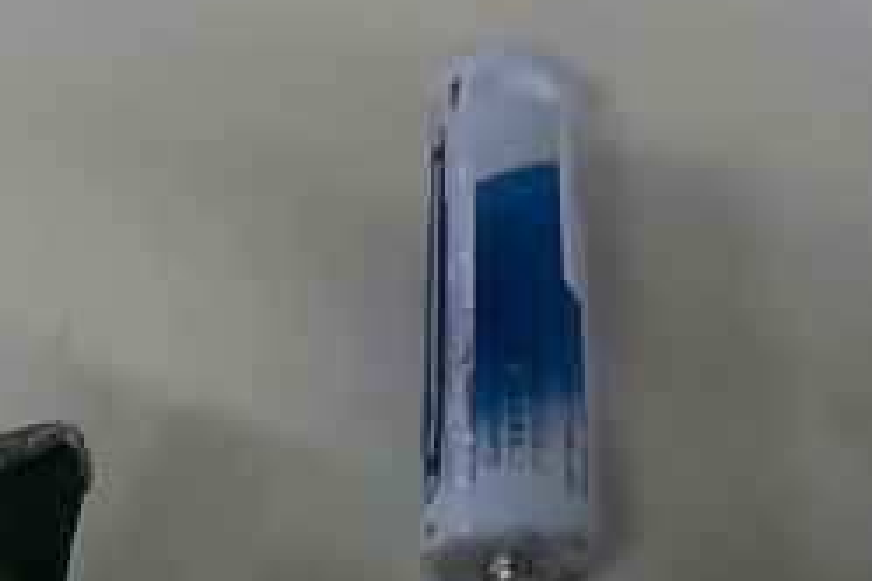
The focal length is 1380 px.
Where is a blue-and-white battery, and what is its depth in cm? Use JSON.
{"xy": [509, 498], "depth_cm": 10.3}
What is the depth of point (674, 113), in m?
0.13
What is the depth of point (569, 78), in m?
0.14
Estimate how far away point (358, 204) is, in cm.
12.9
